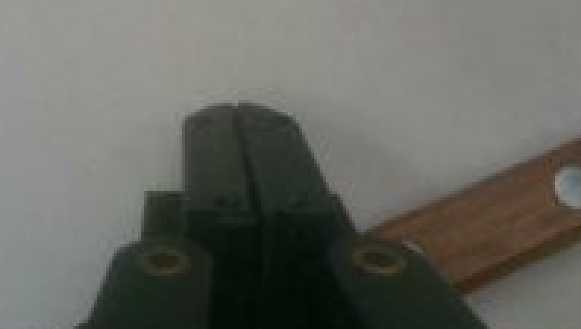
Tell me how far it is between the spot at pixel (400, 312) and the spot at pixel (71, 33). Answer in centimetres. -> 8.4cm
Distance of the spot at pixel (344, 136) from the lens? Answer in centimetres. -> 11.3cm
quick check: the spot at pixel (236, 271) or the spot at pixel (262, 22) closer to cam? -> the spot at pixel (236, 271)
Could you estimate how far the spot at pixel (227, 286) is from the camera? Answer in centimetres. -> 7.4cm
what is distance of the spot at pixel (71, 33) to the camera
Answer in centimetres. -> 11.6cm
Is the gap between the camera and the spot at pixel (236, 69) smaller than 20cm? (yes/no) -> yes
Quick one: depth of the spot at pixel (400, 312)? Answer in centimetres. -> 6.3cm
I want to know how far the spot at pixel (344, 136) is from the spot at pixel (236, 69). Answer in centimetres. -> 2.3cm
